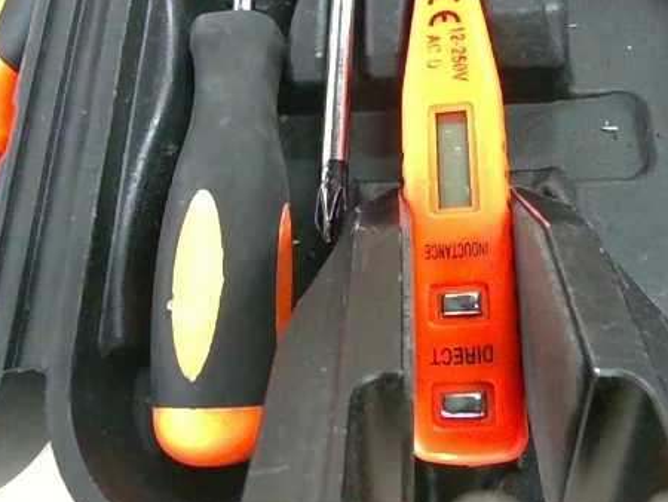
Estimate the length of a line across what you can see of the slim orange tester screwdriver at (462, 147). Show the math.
Physical span ≈ 1.6 cm
Edges: (404, 150), (505, 146)
Span in pixels = √((505 − 404)² + (150 − 146)²) = 101 px
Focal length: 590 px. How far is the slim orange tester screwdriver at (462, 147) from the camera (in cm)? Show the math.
Depth = focal length × physical span / span in pixels = 590 × 1.6 / 101 = 9.3 cm
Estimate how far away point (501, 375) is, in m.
0.085
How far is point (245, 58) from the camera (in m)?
0.109
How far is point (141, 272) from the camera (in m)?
0.104
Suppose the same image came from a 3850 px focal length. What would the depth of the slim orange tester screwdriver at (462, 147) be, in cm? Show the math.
Depth = focal length × physical span / span in pixels = 3850 × 1.6 / 101 = 61.0 cm
